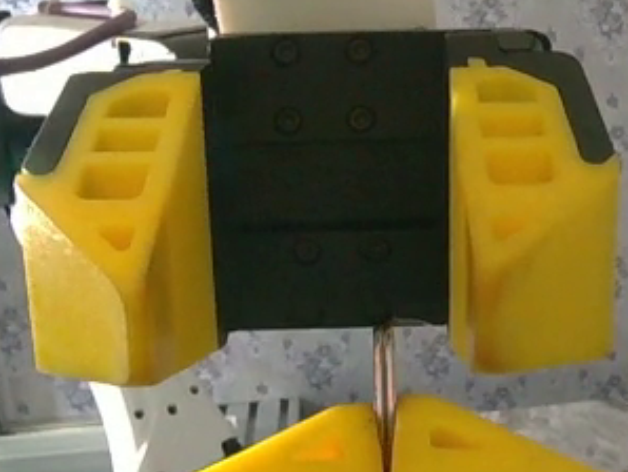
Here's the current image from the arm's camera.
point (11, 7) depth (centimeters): 70.7
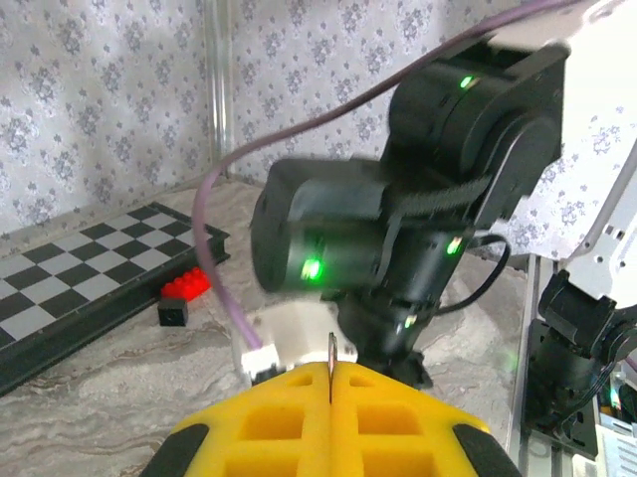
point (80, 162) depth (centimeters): 67.4
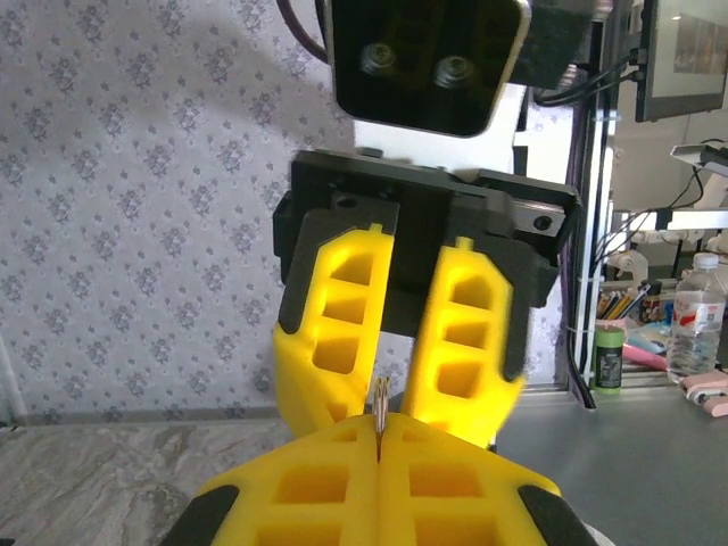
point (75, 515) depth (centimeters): 56.0
